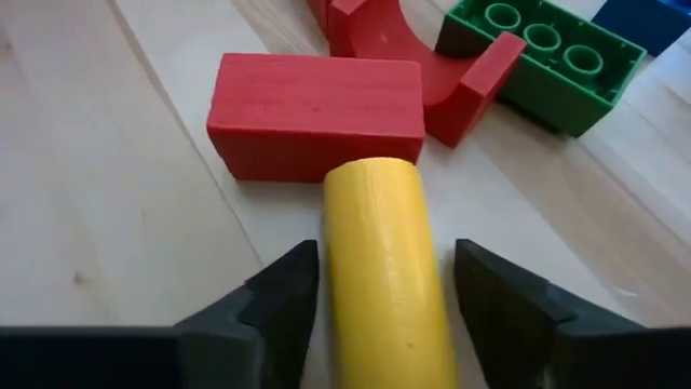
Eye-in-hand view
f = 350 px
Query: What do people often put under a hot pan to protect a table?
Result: A trivet or heat mat
Query: What distance separates the spot at (204, 40) from the yellow cylinder block at pixel (384, 269), in centimetres?
Result: 12.8 centimeters.
Query: Work out how far the spot at (514, 118) is from the red block at pixel (314, 113). Use centimetres.
Result: 8.4 centimeters.
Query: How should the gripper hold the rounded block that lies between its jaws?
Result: Close the jaws evenly on both of its curved sides so it doesn't roll or slip away.
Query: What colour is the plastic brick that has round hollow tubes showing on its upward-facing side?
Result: The brick with the round hollow tubes is green.
Query: closer one? the spot at (204, 40) / the spot at (349, 115)
Result: The spot at (349, 115).
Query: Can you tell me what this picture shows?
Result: It shows several colourful toy blocks on a pale wooden surface, with two dark gripper jaws on either side of a rounded one in the foreground.
